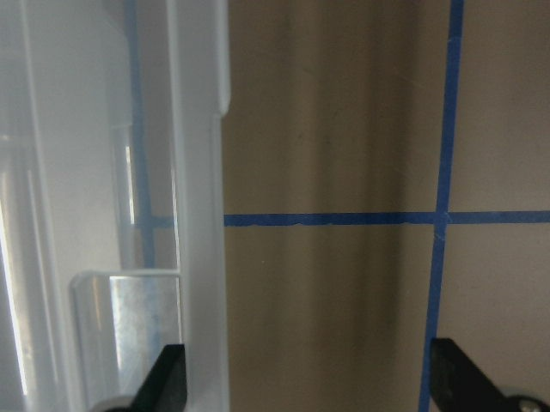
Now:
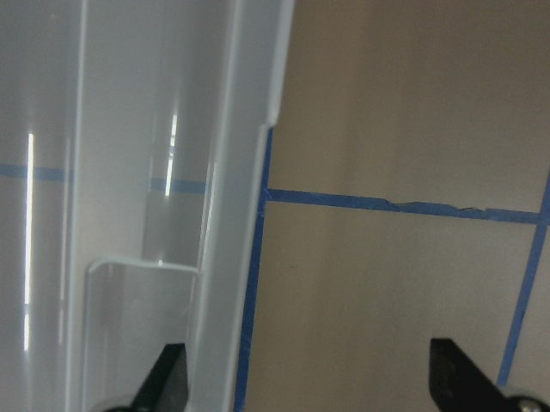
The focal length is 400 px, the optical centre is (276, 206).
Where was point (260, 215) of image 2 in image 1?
[441, 238]
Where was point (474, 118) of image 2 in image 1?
out of view
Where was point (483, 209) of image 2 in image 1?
out of view
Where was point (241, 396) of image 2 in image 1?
out of view
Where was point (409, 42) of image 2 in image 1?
out of view
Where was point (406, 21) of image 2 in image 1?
out of view
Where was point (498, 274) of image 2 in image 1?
out of view
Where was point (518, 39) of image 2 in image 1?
out of view
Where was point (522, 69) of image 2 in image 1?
out of view
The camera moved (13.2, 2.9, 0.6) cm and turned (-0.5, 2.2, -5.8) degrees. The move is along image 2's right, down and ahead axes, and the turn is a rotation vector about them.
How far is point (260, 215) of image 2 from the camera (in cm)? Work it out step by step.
Same point in image 1: (441, 238)
Lens distortion: small
With the camera's turn undone = (441, 238) rotated by (0.5, -2.2, 5.8) degrees = (419, 250)
Parallax in x = 419 - 260 = 159 px
Pixels from centre = 419 - 276 = 143 px
Depth = (focal length * move right - pixels from centre * move ahead) / parallax = (400 * 13.2 - 143 * 0.6) / 159 = (5280 - 85.8) / 159 = 5194.2 / 159 = 32.7 cm
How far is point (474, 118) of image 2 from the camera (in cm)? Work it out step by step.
Same point in image 1: out of view, so can't triangulate
Depth by eye: about 31.5 cm
